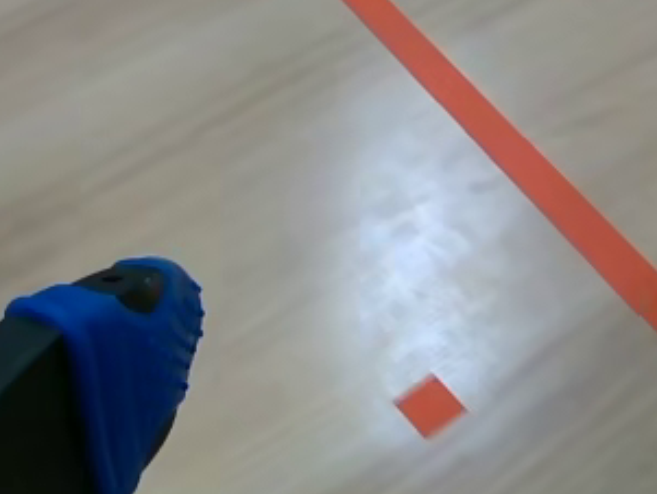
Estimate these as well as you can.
Let me know the depth of the point at [164, 121]. Use cm. Use a full sentence. The point at [164, 121] has a depth from the camera of 41.5 cm.
Which is further into the scene, the point at [411, 134] or the point at [603, 304]? Use a full sentence. For the point at [411, 134] versus the point at [603, 304], the deeper object is the point at [411, 134].
What depth does the camera see the point at [258, 171] at in cm? Use a full sentence. The z-distance from the camera to the point at [258, 171] is 39.3 cm.
